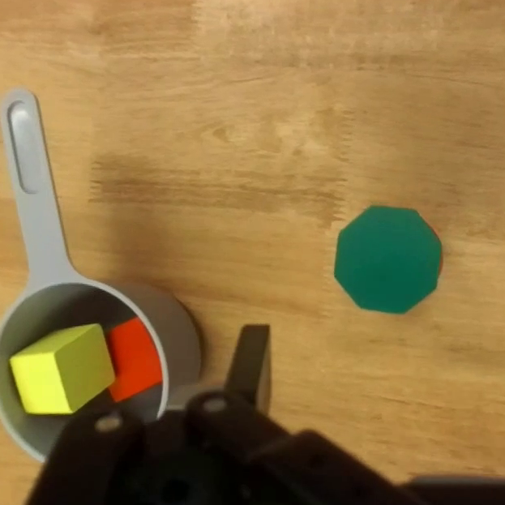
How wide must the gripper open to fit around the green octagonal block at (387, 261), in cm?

Approx. 3.7 cm.

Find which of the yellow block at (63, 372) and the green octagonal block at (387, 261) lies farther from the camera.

The yellow block.

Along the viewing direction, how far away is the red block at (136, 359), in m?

Approx. 0.282 m.

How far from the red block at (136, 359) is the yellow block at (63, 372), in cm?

Approx. 3.4 cm.

